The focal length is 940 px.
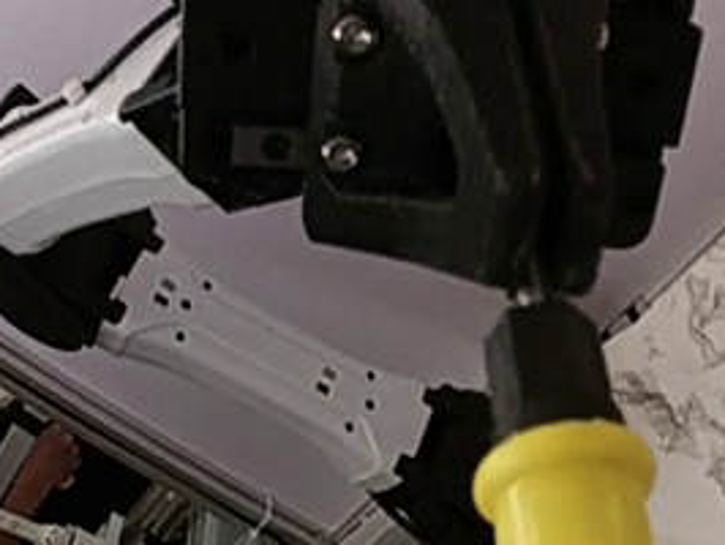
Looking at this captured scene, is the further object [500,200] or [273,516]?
[273,516]

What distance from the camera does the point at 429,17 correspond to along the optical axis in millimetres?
127

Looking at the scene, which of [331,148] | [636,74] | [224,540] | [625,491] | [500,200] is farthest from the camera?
[224,540]

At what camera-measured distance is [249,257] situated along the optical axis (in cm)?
73.1

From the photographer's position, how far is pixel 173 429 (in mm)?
819

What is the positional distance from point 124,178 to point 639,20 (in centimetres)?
24.8

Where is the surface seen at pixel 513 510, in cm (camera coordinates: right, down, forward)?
(1.4, 2.3, 8.7)

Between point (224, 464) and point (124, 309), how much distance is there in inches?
14.46

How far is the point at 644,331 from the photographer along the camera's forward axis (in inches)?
26.97

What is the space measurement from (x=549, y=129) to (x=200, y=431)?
0.741 m

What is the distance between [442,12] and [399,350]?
65.7cm

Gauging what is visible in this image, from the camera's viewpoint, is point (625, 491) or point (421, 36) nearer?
point (625, 491)

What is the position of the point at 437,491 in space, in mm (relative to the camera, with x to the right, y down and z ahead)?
(44, 130, 546)

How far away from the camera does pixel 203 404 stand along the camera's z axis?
813mm

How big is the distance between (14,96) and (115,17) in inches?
8.21

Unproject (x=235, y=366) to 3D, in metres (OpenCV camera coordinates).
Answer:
(-0.071, 0.052, 0.521)

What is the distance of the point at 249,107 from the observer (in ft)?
0.611

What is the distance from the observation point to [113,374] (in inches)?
31.22

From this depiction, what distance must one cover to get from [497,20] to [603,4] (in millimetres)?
21

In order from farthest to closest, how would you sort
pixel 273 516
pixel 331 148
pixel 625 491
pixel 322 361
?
pixel 273 516
pixel 322 361
pixel 331 148
pixel 625 491

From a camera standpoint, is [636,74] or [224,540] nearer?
[636,74]

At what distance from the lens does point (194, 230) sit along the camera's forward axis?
2.361 feet

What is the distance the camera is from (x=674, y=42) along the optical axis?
0.186 m
